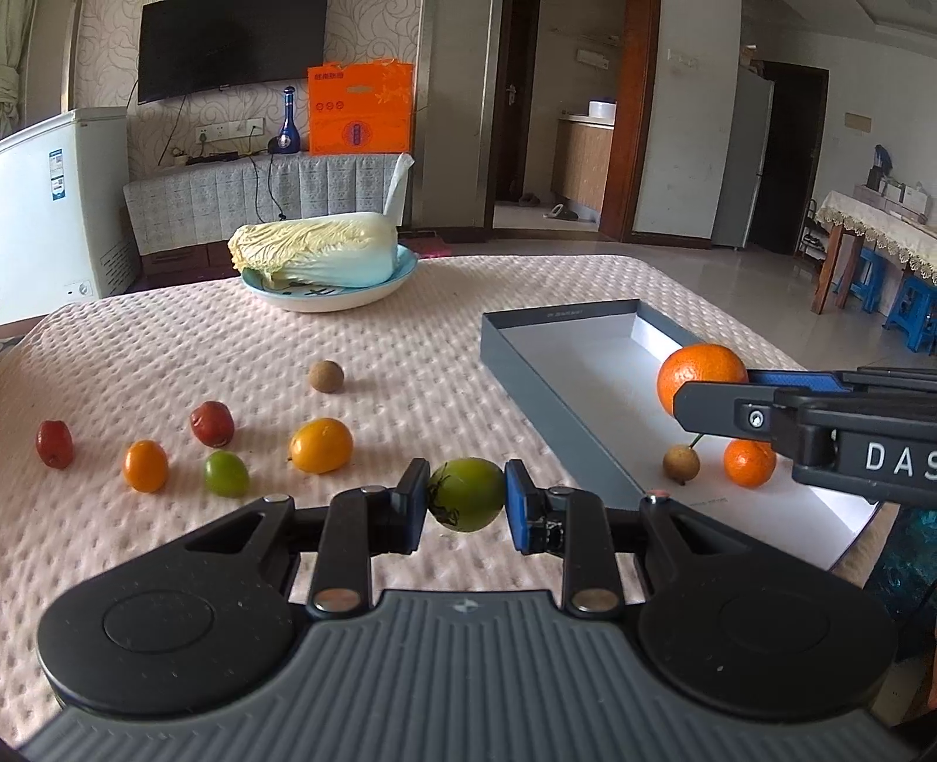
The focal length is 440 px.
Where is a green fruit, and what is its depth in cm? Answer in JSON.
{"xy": [467, 494], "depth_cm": 12.9}
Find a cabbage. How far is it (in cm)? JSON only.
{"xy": [317, 249], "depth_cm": 43.0}
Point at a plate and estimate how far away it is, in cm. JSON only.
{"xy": [375, 293], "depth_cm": 42.8}
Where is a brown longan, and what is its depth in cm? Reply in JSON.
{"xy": [681, 463], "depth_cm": 24.1}
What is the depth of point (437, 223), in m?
2.181
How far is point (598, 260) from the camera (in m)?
0.652
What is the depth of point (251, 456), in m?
0.253
